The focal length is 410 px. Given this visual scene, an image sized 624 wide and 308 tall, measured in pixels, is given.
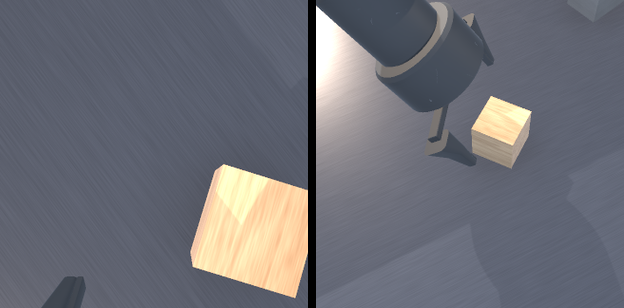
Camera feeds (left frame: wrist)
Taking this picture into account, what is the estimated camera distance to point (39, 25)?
0.204 meters

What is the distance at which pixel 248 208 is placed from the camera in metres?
0.149

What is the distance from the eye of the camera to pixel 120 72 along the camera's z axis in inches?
7.83

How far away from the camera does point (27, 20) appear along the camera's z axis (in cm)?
20.5

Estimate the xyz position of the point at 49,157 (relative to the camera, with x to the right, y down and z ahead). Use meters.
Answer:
(-0.048, 0.002, 0.197)

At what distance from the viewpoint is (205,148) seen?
0.192 metres

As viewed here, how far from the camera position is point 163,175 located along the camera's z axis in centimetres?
19.3

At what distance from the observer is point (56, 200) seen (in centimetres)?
19.5

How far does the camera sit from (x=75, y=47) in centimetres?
20.2

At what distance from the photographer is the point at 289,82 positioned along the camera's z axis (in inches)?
7.60
